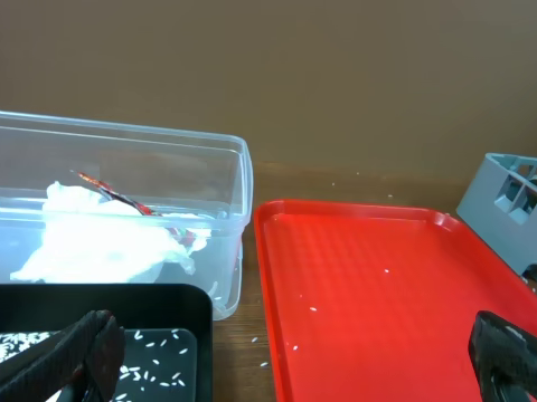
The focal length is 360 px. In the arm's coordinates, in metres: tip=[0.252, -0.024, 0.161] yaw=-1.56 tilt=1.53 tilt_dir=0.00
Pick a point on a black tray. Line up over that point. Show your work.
Black tray: pixel (72, 307)
Going straight down, the gripper lands: below the image
Error right in the image: about -0.145 m
Error up in the image: about 0.131 m
Image right, in the arm's axes = (cos(yaw), sin(yaw)) = (cos(-1.56), sin(-1.56)) = (0.011, -1.000)
Image up, in the arm's axes = (-sin(yaw), cos(yaw)) = (1.000, 0.011)
Move = error right * image right + error up * image up = -0.145 * (0.011, -1.000) + 0.131 * (1.000, 0.011) = (0.129, 0.146) m
Goal = tip + move = (0.252, -0.024) + (0.129, 0.146) = (0.381, 0.122) m
Distance to move = sqrt(0.129^2 + 0.146^2) = 0.195 m
Already lined up (within 0.02 m)? 0.195 >= 0.02, so no
